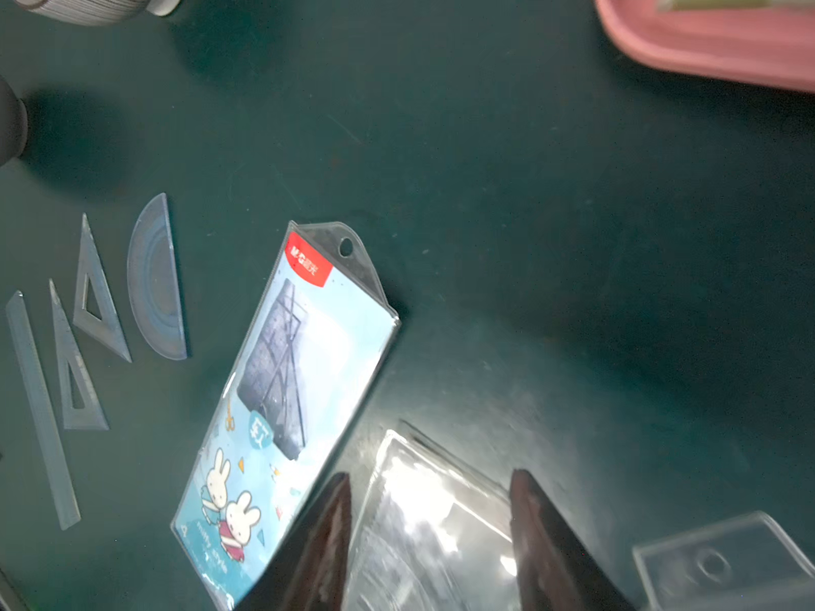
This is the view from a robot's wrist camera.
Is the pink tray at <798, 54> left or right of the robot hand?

right

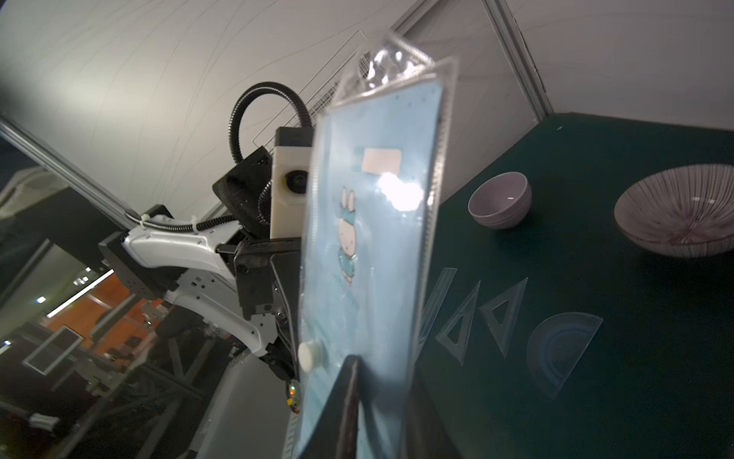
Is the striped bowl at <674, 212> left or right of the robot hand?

right

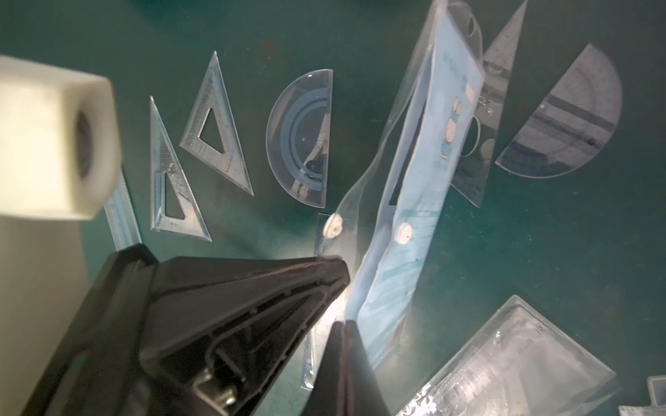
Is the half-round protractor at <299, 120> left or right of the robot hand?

left

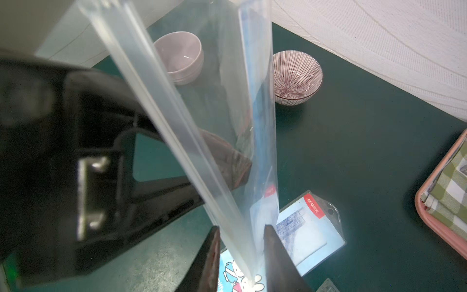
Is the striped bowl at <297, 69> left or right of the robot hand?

right

